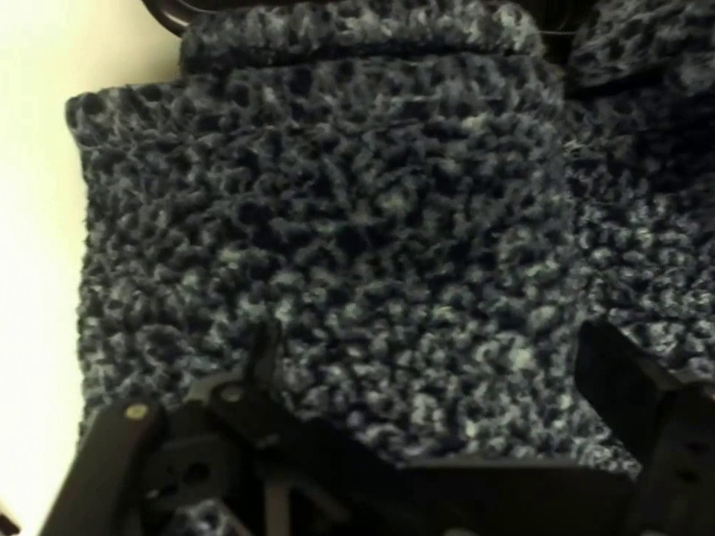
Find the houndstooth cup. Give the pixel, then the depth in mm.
I can't tell, because I don't see any houndstooth cup.
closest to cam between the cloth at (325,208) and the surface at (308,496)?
The surface at (308,496).
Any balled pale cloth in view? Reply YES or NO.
NO.
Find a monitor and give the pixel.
I can't tell, because I don't see any monitor.
